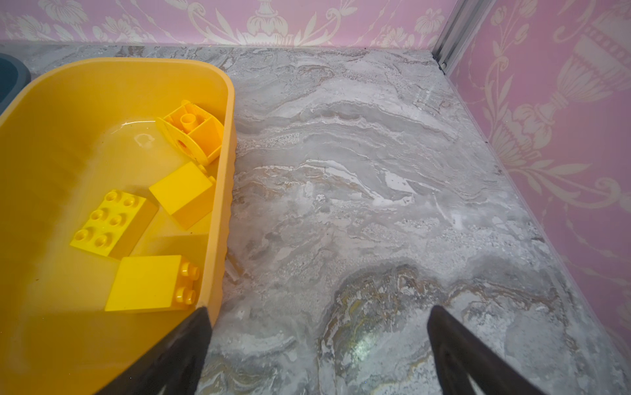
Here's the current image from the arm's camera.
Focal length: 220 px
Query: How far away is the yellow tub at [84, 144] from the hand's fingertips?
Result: Approx. 26.8 cm
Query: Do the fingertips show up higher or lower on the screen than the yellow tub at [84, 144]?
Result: Lower
